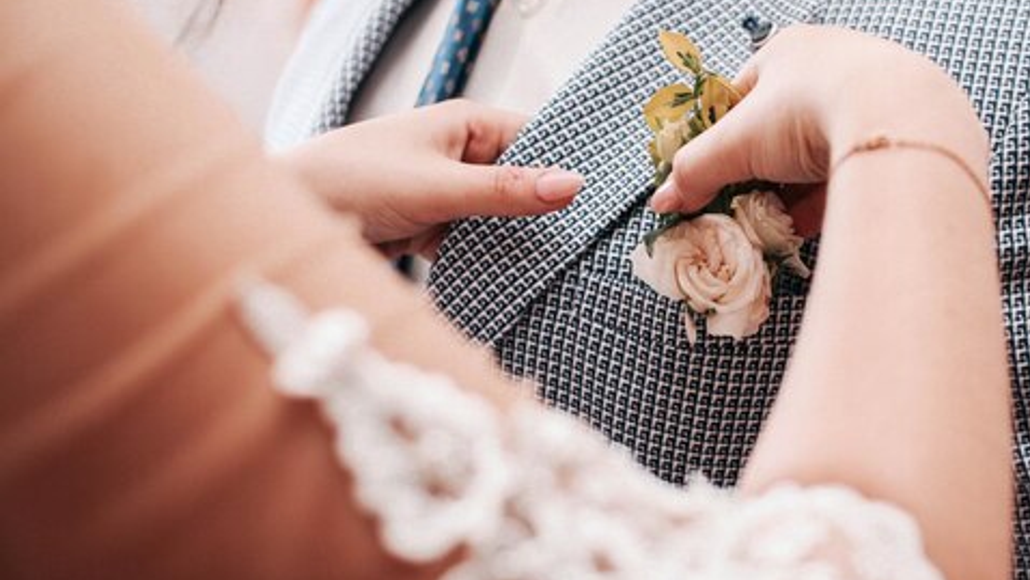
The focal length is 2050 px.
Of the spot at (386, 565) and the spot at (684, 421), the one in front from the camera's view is the spot at (386, 565).
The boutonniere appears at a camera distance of 0.77 metres.
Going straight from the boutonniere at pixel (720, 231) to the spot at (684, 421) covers 0.09 metres.
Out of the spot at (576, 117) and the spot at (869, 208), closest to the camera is the spot at (869, 208).
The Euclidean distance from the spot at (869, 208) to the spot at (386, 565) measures 0.18 metres.
